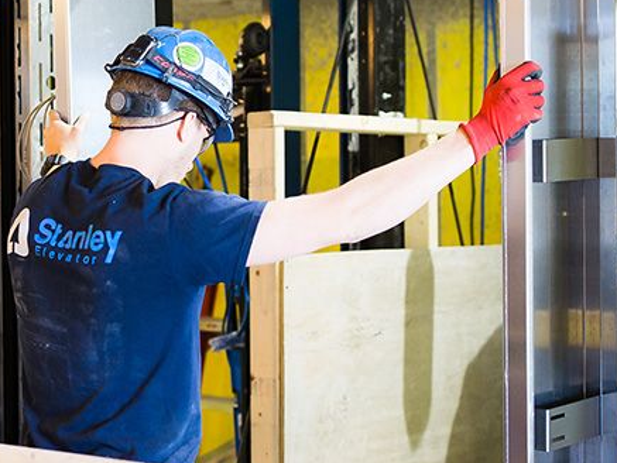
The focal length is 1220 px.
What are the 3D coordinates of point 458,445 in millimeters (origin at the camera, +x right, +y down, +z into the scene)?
(440, 630, 3637)

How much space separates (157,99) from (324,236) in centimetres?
36

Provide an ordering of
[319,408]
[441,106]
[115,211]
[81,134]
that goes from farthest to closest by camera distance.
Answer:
[441,106] → [319,408] → [81,134] → [115,211]

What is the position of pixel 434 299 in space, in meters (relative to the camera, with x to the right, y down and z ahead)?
(0.35, 0.19, 3.49)

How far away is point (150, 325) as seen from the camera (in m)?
1.84

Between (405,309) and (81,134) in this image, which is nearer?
(81,134)

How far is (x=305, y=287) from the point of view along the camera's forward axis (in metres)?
3.06

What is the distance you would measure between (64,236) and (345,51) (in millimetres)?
2190

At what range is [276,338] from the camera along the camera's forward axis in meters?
3.02

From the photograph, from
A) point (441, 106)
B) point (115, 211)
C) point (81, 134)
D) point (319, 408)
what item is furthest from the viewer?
point (441, 106)

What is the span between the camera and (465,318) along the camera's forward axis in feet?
11.9

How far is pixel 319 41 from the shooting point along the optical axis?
6.64m

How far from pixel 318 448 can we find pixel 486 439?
2.82ft

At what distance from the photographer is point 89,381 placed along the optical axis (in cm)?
187

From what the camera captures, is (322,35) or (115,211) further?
(322,35)

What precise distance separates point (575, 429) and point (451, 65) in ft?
14.3

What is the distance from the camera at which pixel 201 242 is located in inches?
69.5

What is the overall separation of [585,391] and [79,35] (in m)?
1.27

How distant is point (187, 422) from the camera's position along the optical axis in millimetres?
1908

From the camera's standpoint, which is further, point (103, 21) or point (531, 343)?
point (103, 21)

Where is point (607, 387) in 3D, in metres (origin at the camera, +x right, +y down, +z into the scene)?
(0.49, 0.26, 2.06)

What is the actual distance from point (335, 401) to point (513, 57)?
58.5 inches

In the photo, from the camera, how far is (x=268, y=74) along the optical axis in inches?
157
